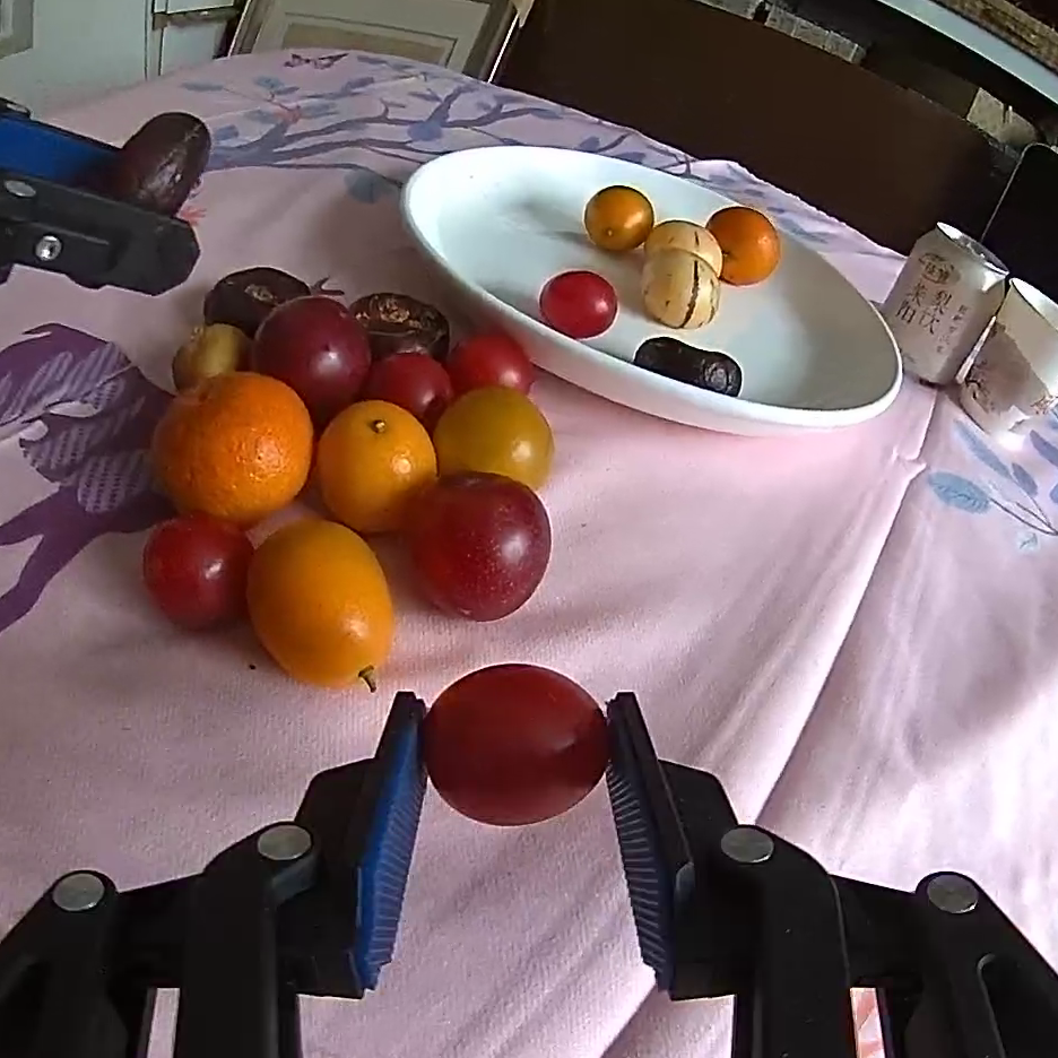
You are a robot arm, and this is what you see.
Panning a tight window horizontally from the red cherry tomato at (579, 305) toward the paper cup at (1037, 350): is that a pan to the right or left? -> right
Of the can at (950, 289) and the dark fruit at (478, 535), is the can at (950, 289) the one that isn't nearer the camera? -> yes
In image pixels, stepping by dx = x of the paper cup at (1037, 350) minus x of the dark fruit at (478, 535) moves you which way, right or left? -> right
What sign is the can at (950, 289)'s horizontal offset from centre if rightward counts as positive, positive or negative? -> positive
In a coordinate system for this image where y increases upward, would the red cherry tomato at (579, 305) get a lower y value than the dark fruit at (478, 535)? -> no
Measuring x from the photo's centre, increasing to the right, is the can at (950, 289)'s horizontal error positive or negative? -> positive
